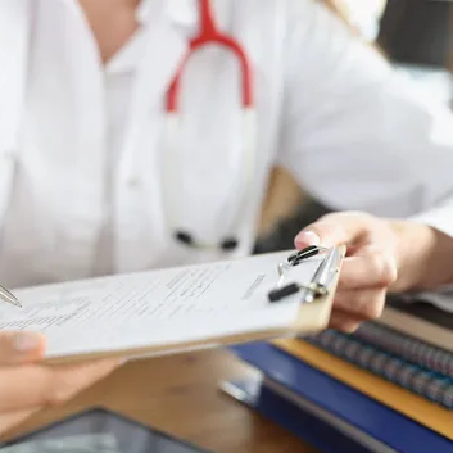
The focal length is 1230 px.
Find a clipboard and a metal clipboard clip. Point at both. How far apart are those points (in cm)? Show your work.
Clipboard: at (161, 308), depth ≈ 74.6 cm
Metal clipboard clip: at (317, 280), depth ≈ 73.4 cm
Difference in the image plane ≈ 9.4 cm
Depth difference = 74.6 - 73.4 = 1.2 cm
Straight-line distance = √(difference in the image plane² + depth difference²) = √(9.4² + 1.2²) = 9.5 cm
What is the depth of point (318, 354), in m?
1.021
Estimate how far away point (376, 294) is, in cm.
89.8
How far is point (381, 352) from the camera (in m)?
0.978
